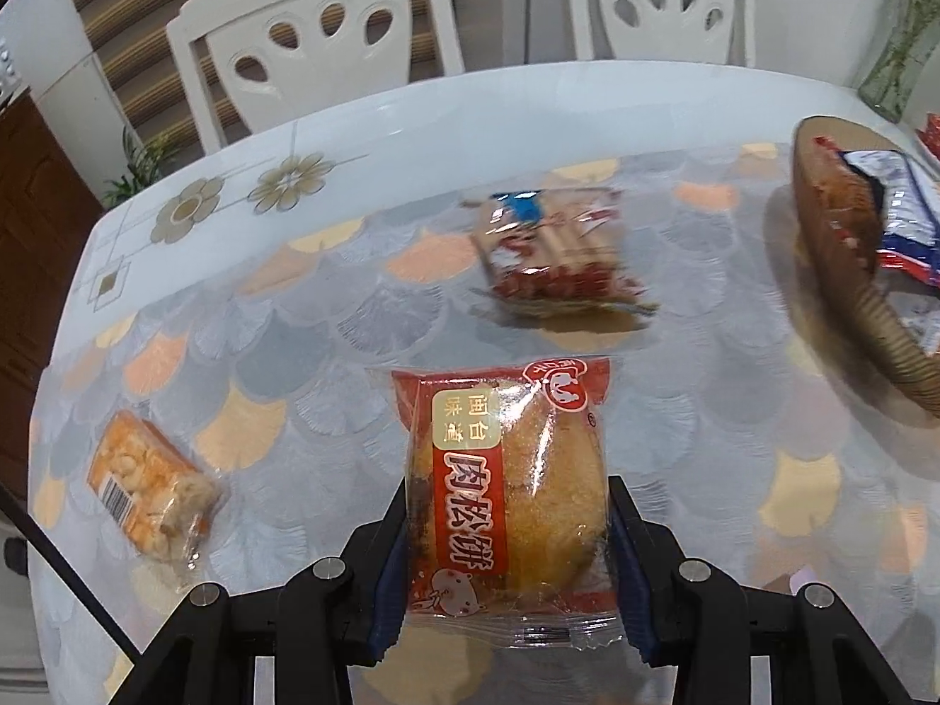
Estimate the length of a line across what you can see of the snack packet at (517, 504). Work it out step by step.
Real size ≈ 4.6 cm
Opposite edges: (409, 509), (607, 501)
Size in the image = √((607 − 409)² + (509 − 501)²) = 198 px
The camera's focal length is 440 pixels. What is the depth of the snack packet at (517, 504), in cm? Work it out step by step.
Depth = focal length × real size / size in the image = 440 × 4.6 / 198 = 10.2 cm
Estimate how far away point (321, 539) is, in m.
0.172
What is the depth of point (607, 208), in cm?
20.9
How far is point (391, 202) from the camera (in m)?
0.276
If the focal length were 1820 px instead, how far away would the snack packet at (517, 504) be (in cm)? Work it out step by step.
Depth = focal length × real size / size in the image = 1820 × 4.6 / 198 = 42.3 cm
